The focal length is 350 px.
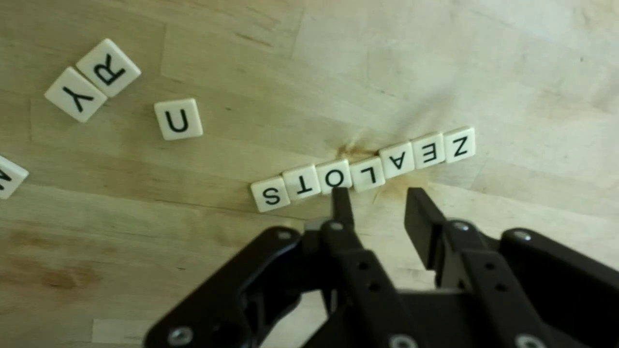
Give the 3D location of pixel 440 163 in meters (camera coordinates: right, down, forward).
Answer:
(0.078, -0.007, 0.216)

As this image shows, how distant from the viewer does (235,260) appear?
0.107 meters

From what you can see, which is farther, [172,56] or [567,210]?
[567,210]

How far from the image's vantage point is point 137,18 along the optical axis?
0.494ft

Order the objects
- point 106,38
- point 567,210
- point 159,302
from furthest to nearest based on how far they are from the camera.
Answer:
point 567,210 → point 159,302 → point 106,38

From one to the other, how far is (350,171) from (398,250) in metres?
0.078

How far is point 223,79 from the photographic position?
16.9 cm

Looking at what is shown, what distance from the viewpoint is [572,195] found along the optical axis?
0.819ft

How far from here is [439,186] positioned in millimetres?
225

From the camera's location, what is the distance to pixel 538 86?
20.2cm

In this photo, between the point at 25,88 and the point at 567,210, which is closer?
the point at 25,88

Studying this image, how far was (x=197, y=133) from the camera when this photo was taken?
177 millimetres

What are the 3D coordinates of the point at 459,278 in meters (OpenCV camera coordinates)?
(0.042, 0.030, 0.102)

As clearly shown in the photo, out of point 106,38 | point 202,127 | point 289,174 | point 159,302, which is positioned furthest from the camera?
point 159,302

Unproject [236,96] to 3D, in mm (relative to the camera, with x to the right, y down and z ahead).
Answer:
(-37, -39, 174)

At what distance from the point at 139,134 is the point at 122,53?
3.9cm

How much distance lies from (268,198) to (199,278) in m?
0.075

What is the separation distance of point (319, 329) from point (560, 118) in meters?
0.211

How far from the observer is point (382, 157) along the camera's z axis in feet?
0.668

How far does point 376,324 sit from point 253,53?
5.27 inches

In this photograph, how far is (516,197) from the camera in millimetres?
241

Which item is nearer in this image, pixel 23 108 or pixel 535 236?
pixel 535 236

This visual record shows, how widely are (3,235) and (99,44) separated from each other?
120 millimetres
